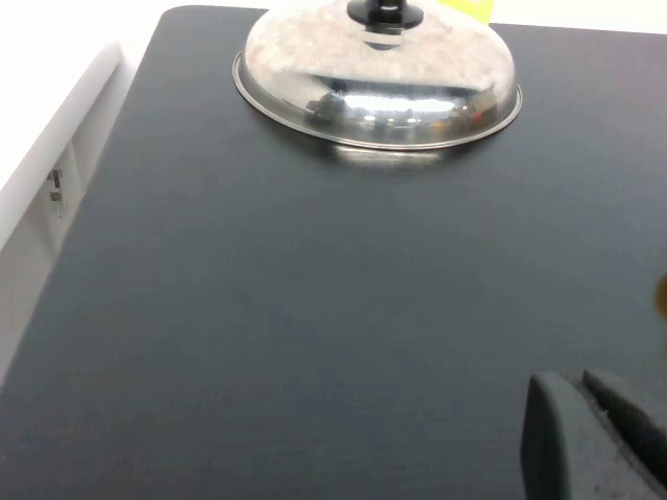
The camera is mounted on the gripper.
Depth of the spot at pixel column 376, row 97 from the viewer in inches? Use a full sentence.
The picture puts the spot at pixel column 376, row 97 at a depth of 16 in.
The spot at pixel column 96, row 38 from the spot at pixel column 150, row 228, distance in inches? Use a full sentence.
The actual distance between the spot at pixel column 96, row 38 and the spot at pixel column 150, row 228 is close to 13 in.
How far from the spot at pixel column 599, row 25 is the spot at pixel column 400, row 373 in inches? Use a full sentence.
distance from the spot at pixel column 400, row 373 to the spot at pixel column 599, row 25 is roughly 20 in
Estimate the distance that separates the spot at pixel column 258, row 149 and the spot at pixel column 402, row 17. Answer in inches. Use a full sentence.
Measured point to point, the spot at pixel column 258, row 149 and the spot at pixel column 402, row 17 are 6 in apart.
